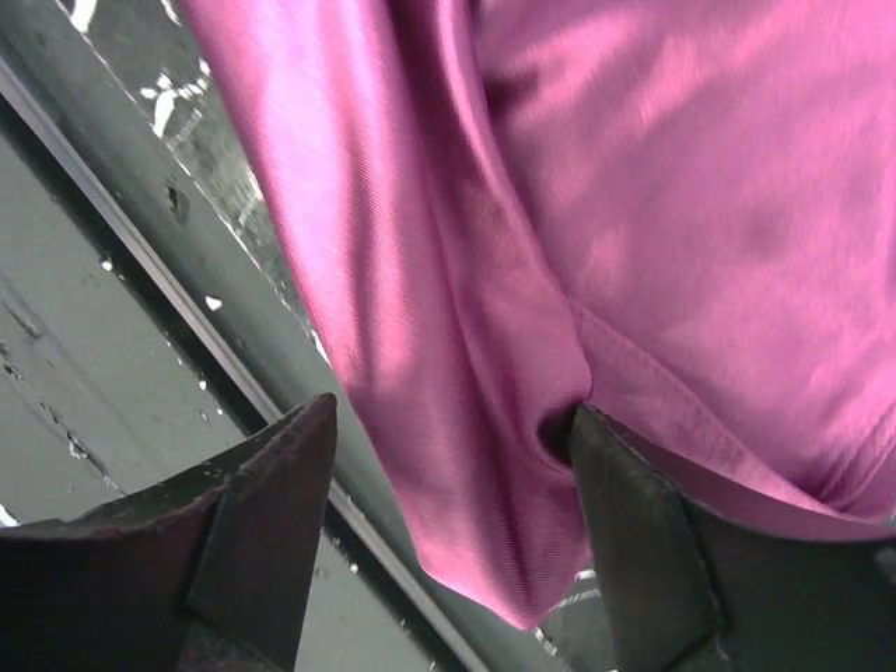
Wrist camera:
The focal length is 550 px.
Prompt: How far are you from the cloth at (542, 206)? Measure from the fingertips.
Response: 6.0 centimeters

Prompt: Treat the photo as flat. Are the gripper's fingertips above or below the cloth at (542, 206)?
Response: below

